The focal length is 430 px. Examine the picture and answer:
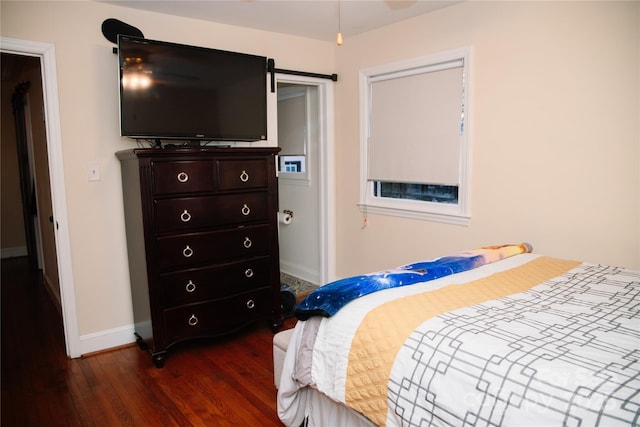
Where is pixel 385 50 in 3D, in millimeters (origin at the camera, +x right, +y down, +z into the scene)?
(554, -1380, 3609)

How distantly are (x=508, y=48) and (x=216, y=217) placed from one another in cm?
224

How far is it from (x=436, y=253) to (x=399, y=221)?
446 mm

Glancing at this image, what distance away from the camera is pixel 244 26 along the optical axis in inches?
138

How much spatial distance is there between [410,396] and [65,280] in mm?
2530

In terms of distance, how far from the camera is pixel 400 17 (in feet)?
11.0

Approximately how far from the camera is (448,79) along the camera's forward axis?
3.17 m

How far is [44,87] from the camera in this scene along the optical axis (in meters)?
2.76

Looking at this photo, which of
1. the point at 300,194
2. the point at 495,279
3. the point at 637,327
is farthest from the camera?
the point at 300,194

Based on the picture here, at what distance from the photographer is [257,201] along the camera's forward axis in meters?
3.09

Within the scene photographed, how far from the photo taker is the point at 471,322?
1.51 meters

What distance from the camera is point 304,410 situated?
6.64 feet

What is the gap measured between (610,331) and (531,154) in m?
1.57

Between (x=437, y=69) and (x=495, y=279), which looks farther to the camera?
(x=437, y=69)

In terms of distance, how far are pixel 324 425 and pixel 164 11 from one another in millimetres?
2895

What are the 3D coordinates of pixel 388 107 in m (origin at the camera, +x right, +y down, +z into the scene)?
(0.58, -0.91, 3.64)

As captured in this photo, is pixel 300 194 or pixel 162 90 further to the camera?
pixel 300 194

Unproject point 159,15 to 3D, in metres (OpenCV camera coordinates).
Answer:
(-1.16, -1.44, 3.09)

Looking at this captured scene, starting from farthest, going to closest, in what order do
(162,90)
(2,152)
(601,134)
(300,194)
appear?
(2,152) > (300,194) > (162,90) > (601,134)

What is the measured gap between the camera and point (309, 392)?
1.98 m

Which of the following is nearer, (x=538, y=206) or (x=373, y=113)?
(x=538, y=206)

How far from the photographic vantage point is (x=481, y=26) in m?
2.92

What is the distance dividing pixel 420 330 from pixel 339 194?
2.78 meters
